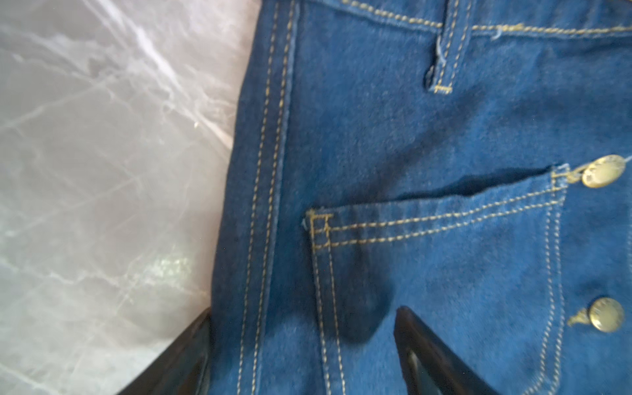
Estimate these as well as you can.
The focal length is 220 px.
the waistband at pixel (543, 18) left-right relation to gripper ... Right.
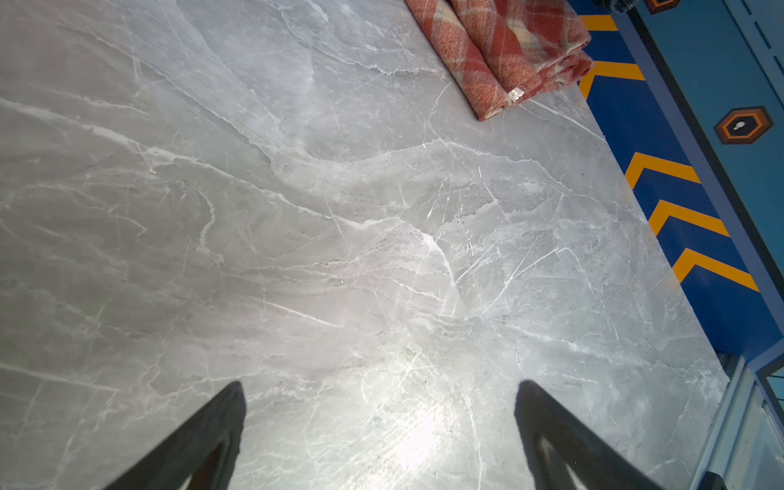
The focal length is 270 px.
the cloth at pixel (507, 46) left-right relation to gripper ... Right.
